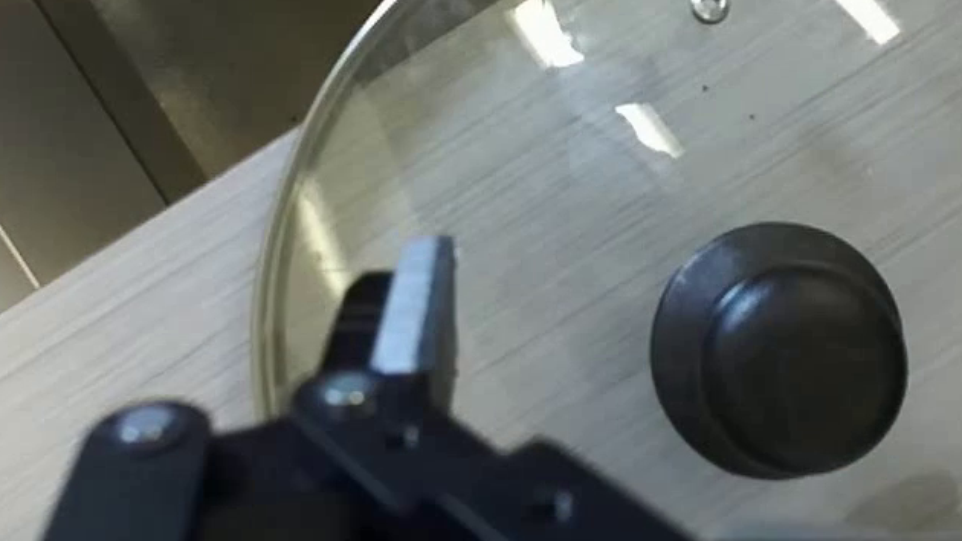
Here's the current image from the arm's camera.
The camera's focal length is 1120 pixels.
will need to grip the black knob, how wide is it
Use inches. No need to be exact. Number only.

2

How far is the black knob from where the picture was taken? Use inches. No need to be exact. Number only.

9

